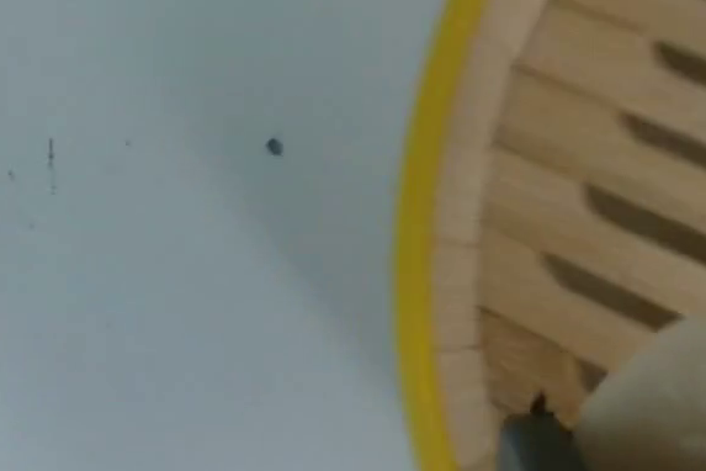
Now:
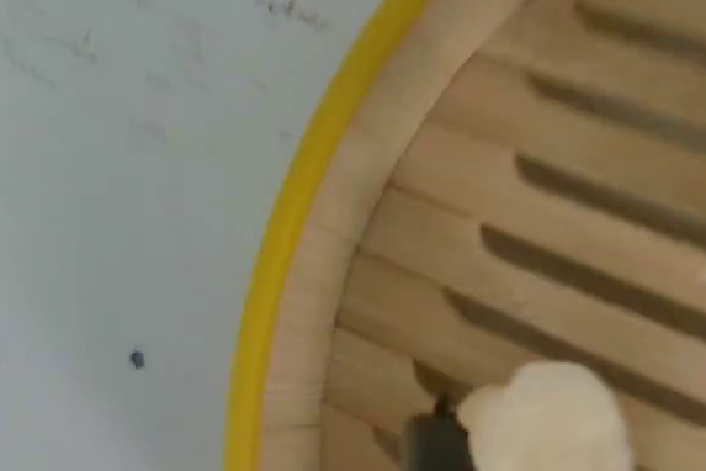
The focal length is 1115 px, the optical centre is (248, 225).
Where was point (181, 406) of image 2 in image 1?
[331, 195]
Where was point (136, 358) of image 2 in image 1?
[273, 144]
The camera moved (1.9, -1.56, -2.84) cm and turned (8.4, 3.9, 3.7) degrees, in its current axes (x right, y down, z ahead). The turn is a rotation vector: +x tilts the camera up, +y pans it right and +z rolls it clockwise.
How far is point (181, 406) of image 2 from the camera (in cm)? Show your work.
In image 1: (331, 195)
Lens distortion: small
Without the rotation = (331, 195) rotated by (-8.4, -3.9, -3.7) degrees = (258, 356)
Parallax in x = 258 - 181 = 77 px
Pixels from centre = 258 - 248 = 10 px
Depth = (focal length × move right - pixels from centre × move ahead) / parallax = (1115 × 1.9 - 10 × (-2.84)) / 77 = (2118.5 - (-28.4)) / 77 = 2146.9 / 77 = 27.9 cm
